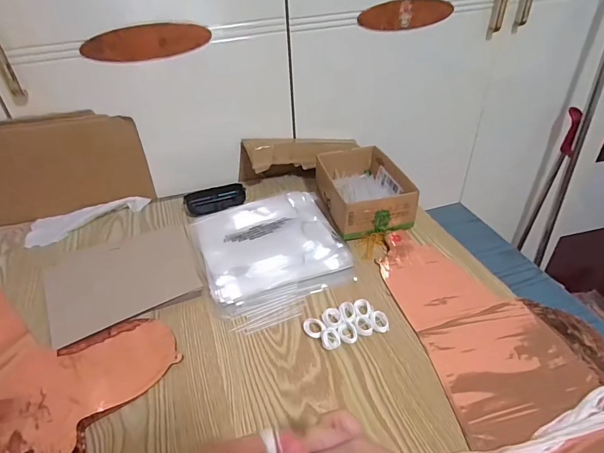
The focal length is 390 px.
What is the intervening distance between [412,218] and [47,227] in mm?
624

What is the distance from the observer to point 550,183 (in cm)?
109.0

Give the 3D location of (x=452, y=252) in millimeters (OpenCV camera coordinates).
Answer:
(234, 40, 601)

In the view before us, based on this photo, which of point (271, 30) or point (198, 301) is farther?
point (271, 30)

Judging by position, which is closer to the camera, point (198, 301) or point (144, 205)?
point (198, 301)

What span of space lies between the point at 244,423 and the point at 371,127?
88.9 centimetres

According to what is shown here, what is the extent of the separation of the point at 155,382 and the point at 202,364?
5.5 cm

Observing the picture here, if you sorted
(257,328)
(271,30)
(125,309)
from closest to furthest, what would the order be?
(257,328) → (125,309) → (271,30)

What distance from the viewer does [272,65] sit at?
0.719 metres

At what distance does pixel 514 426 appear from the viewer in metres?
0.398

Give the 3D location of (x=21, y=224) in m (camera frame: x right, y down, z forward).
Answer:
(-0.505, -0.003, 0.699)

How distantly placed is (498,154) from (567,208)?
5.132ft

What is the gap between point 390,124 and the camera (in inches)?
42.43

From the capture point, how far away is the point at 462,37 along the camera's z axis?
2.949 feet

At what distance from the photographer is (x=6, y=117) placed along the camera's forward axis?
2.024 ft

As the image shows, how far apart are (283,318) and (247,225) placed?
200 mm

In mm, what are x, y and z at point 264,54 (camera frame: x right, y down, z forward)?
(-68, -312, 705)

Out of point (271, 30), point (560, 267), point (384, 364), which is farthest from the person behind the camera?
point (560, 267)

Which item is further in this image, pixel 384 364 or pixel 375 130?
pixel 375 130

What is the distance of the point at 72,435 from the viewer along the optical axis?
39.4cm

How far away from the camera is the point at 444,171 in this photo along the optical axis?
106.0 cm

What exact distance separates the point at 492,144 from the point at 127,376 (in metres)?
1.130

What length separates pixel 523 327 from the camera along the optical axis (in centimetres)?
46.5
